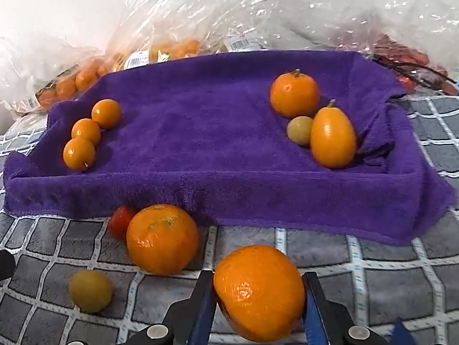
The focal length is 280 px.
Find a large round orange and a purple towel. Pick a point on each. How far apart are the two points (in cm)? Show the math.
Large round orange: at (163, 240), depth: about 14.1 cm
Purple towel: at (198, 139), depth: about 23.2 cm
Offset across the image: about 7.5 cm
Depth offset = 23.2 - 14.1 = 9.1 cm
Straight-line distance = sqrt(offset across the image^2 + depth offset^2) = sqrt(7.5^2 + 9.1^2) = 11.8 cm
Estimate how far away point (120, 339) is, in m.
0.129
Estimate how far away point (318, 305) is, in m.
0.092
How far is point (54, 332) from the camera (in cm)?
13.0
